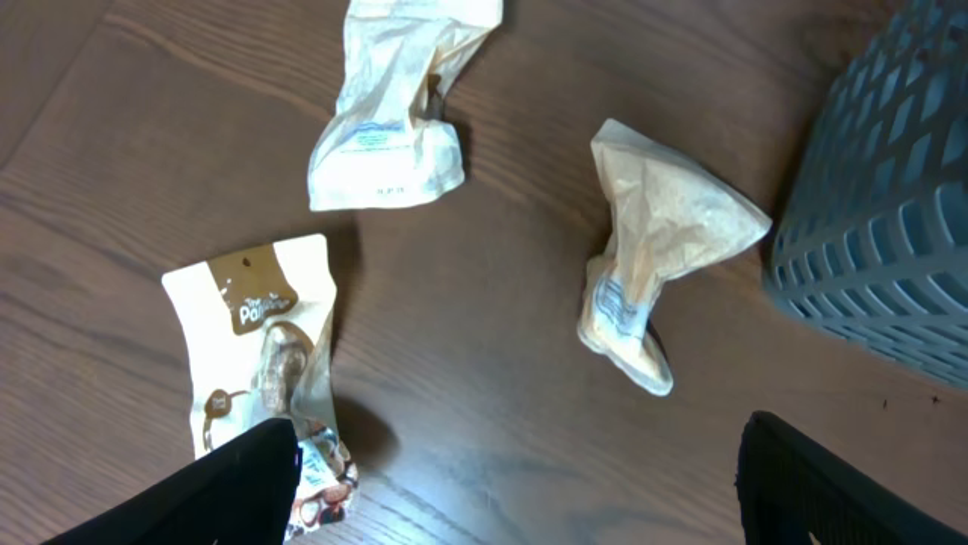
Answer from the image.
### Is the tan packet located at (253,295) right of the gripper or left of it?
Left

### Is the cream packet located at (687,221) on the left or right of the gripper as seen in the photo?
Right

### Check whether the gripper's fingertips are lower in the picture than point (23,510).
No

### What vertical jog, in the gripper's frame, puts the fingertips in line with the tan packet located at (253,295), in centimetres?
11.6 centimetres down

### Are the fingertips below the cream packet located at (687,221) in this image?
Yes

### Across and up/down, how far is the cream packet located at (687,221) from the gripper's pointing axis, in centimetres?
15.3 centimetres to the right, then 5.7 centimetres down

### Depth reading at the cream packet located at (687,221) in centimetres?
37.4 centimetres

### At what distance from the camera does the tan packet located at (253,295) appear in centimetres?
39.0 centimetres

